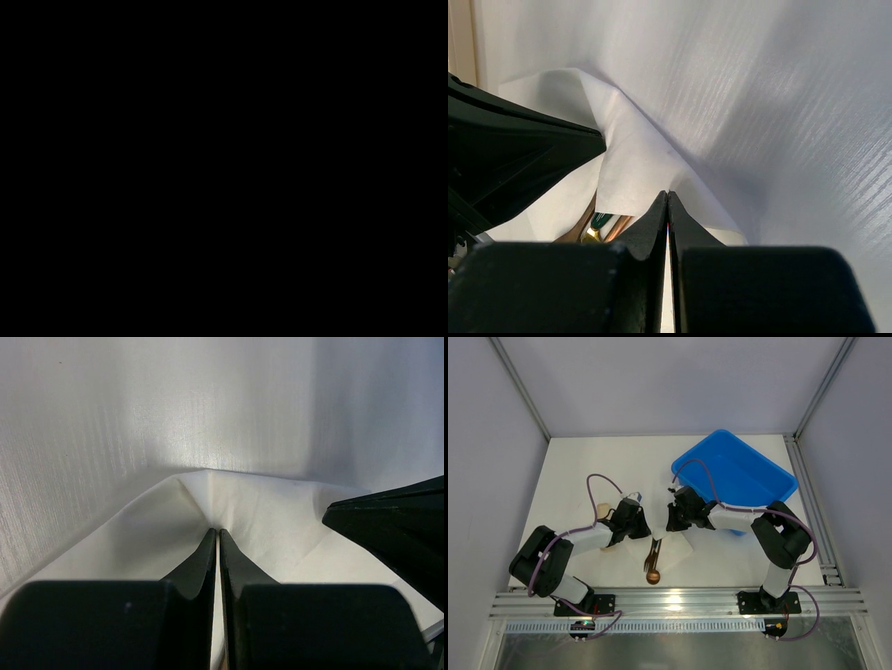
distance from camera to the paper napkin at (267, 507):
6.4 inches.
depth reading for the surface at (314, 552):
7.7 inches.
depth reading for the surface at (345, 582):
8.6 inches.
